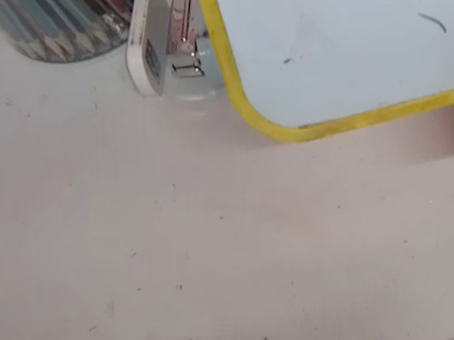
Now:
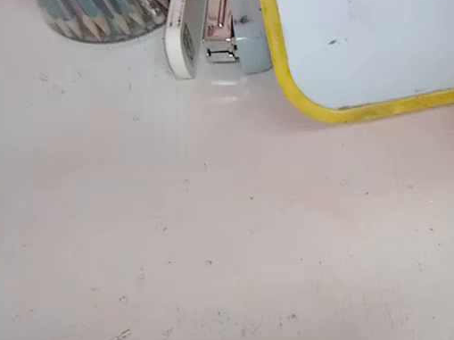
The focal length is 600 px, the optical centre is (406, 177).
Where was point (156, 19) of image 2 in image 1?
[120, 35]
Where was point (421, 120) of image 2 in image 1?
[393, 127]
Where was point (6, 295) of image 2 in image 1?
out of view
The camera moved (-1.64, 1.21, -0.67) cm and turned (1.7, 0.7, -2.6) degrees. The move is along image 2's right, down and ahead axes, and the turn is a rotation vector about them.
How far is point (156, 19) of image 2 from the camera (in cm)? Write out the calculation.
Same point in image 1: (120, 35)
Lens distortion: small, but non-square pixels can throw off triangulation
Estimated depth ≈ 32.4 cm
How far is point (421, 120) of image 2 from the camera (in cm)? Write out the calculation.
Same point in image 1: (393, 127)
Lens distortion: small
Without the rotation = (393, 127) rotated by (-1.7, -0.7, 2.6) degrees = (388, 144)
Disparity in x = 388 − 421 = -33 px
Pixels from centre = 388 − 406 = -18 px
Depth = (focal length × move right − pixels from centre × move ahead) ÷ disparity = (600 × (-1.64) − (-18) × (-0.67)) ÷ (-33) = (-984 − 12.06) ÷ (-33) = -996.06 ÷ (-33) = 30.2 cm
